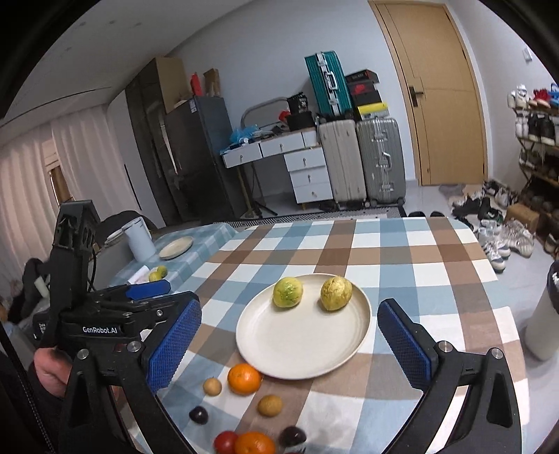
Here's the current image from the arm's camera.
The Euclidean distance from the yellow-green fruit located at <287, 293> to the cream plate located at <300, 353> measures 100 millimetres.
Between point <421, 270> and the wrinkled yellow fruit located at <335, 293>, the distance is 184 millimetres.
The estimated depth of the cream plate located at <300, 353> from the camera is 266 millimetres.
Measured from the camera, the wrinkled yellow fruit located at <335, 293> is 300 millimetres away.
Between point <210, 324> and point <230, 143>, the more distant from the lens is point <230, 143>.
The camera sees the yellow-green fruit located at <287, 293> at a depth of 334 millimetres.
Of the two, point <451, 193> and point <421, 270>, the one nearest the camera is point <421, 270>.
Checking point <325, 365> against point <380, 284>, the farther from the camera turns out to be point <380, 284>.
